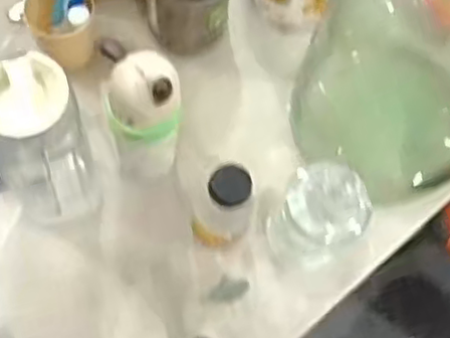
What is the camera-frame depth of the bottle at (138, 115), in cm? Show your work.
Edges: (143, 49), (143, 180)
Real size across the line of sight: about 13.1 cm
Apparent size = 180 - 49 = 131 px
Focal length: about 660 px
Depth = focal length * real size / apparent size = 660 * 13.1 / 131 = 66.0 cm
